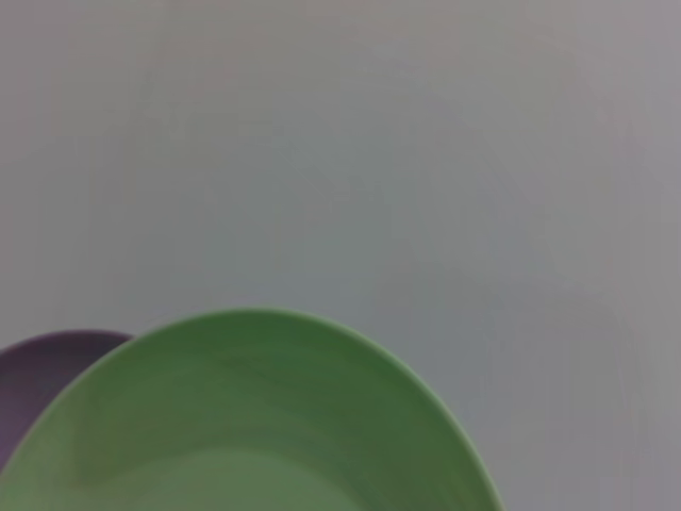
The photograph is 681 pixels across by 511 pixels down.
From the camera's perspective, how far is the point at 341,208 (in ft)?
1.827

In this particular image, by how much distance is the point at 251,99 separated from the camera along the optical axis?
22.76 inches

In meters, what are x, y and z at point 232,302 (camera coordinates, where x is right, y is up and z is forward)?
(-0.098, -0.039, 0.546)

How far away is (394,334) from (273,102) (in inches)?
9.12

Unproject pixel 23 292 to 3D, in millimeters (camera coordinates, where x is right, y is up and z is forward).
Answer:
(-276, -30, 554)

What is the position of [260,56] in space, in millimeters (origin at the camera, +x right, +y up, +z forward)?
(-79, 181, 585)

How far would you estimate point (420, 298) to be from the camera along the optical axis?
1.772 feet

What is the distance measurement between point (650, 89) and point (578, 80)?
0.060m

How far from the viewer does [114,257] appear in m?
0.558

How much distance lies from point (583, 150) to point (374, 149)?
17.7 cm

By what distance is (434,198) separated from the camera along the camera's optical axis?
1.818 ft

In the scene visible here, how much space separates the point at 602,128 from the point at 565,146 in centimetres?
3.4

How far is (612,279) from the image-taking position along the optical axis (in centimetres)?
52.4

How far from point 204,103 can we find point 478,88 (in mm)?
243

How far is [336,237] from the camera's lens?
553 mm

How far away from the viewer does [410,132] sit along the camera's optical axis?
1.856 ft

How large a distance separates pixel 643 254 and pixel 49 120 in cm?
52.1

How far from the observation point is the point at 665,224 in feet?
1.730
